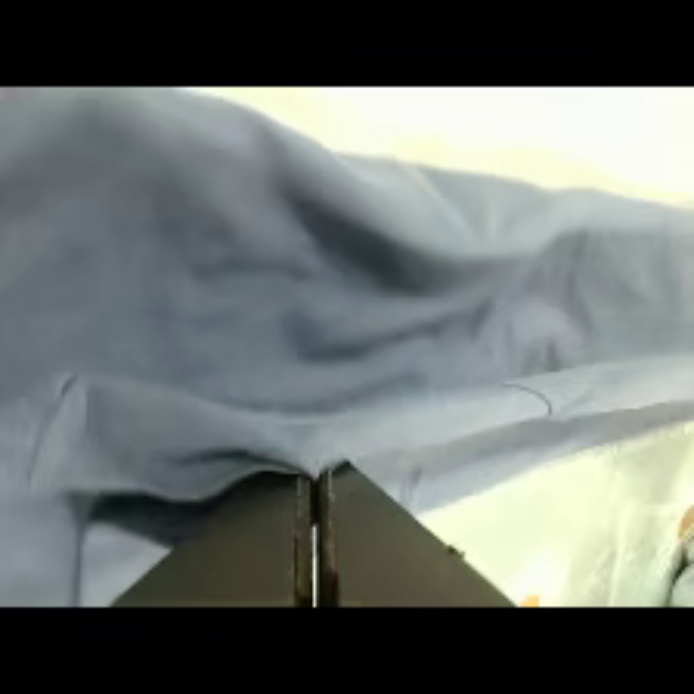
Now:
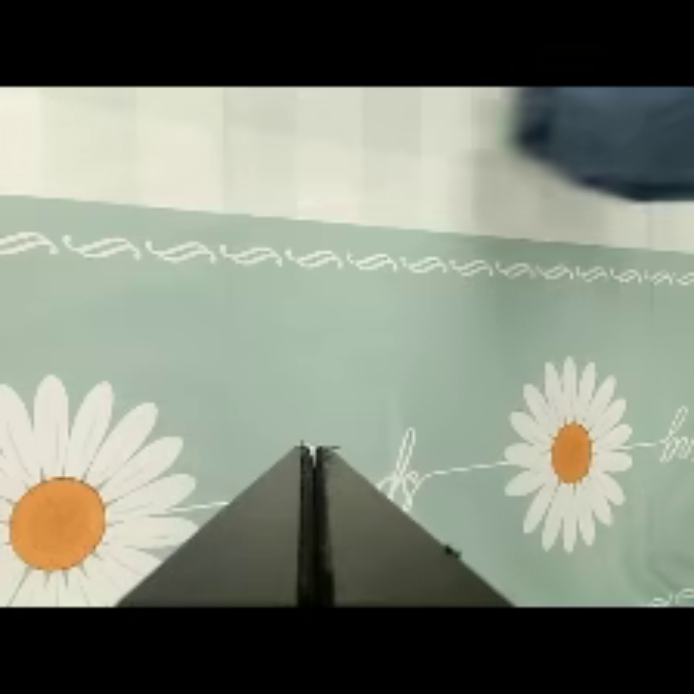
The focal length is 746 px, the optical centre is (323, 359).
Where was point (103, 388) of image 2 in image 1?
out of view
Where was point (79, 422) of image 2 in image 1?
out of view
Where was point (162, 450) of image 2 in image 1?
out of view
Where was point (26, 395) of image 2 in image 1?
out of view
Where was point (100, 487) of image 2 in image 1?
out of view
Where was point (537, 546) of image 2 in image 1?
out of view
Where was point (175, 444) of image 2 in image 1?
out of view
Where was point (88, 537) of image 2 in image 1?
out of view
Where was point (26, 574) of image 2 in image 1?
out of view
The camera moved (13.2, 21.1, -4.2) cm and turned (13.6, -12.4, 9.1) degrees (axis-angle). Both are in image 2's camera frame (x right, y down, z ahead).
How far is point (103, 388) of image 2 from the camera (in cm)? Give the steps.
Match in image 1: out of view, so can't triangulate
Depth ≈ 31.1 cm
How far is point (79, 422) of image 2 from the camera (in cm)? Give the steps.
Match in image 1: out of view, so can't triangulate
Depth ≈ 30.5 cm
